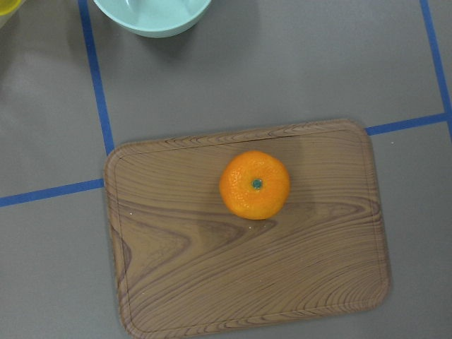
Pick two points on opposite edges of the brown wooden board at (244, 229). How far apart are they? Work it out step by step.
Real size ≈ 30.0 cm
Endpoints: (112, 246), (381, 213)
Size in pixels = √((381 − 112)² + (246 − 213)²) = 271 px
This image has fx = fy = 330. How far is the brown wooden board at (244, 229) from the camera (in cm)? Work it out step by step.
Depth = focal length × real size ÷ size in pixels = 330 × 30.0 ÷ 271 = 36.5 cm
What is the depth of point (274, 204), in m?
0.31
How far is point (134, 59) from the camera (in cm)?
37.2
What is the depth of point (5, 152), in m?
0.36
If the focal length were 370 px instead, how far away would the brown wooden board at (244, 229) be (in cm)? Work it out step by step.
Depth = focal length × real size ÷ size in pixels = 370 × 30.0 ÷ 271 = 41.0 cm
